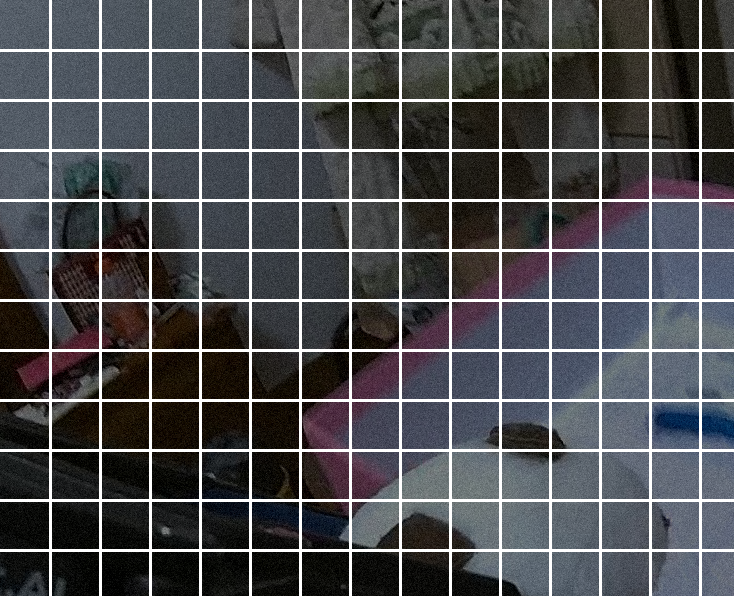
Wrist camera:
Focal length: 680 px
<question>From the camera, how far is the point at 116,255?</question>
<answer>1.4 m</answer>
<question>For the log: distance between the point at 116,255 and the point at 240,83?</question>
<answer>0.5 m</answer>
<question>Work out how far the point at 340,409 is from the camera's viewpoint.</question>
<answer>0.3 m</answer>
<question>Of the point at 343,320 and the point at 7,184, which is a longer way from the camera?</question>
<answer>the point at 343,320</answer>
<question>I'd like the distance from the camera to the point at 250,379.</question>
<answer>1.3 m</answer>
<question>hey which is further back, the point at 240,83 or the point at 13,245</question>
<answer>the point at 240,83</answer>
